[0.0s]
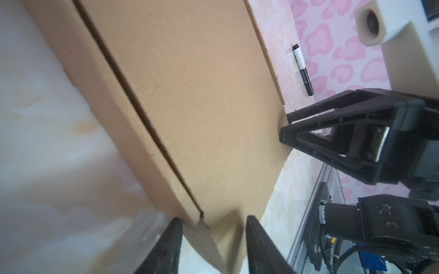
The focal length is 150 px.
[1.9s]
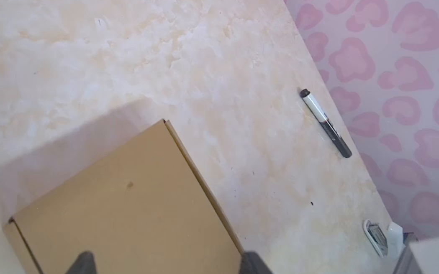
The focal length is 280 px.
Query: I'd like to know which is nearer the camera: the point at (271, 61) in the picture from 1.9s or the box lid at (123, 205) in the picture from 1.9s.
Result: the box lid at (123, 205) in the picture from 1.9s
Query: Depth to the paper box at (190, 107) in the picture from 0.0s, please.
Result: around 8.2cm
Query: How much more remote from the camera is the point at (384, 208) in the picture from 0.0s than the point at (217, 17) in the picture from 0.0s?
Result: around 14.2cm
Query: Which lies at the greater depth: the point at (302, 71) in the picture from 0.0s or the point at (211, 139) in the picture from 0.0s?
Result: the point at (302, 71) in the picture from 0.0s
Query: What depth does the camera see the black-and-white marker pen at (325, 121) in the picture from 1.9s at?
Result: around 56.1cm
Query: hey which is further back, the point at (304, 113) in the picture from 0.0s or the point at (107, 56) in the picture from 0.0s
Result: the point at (304, 113) in the picture from 0.0s
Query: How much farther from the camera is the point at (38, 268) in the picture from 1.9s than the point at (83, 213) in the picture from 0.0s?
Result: 8.5cm
